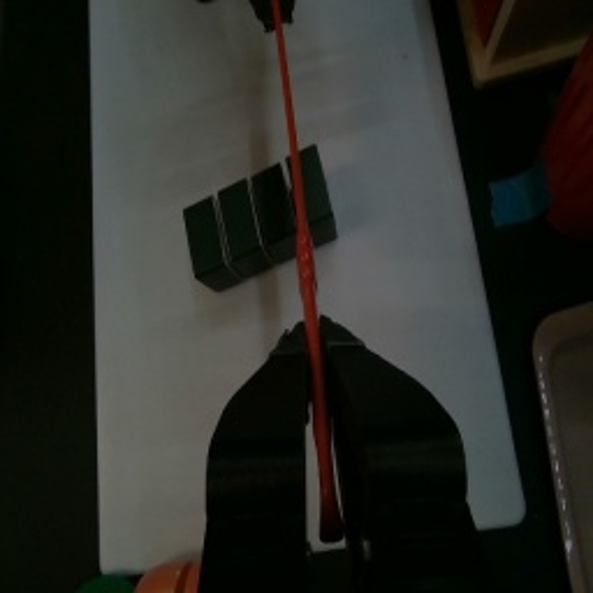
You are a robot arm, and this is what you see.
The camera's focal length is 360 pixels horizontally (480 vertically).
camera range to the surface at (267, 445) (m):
0.073
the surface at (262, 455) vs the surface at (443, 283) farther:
surface at (443, 283)
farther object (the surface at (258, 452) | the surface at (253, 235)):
surface at (253, 235)
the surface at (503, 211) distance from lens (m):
0.232
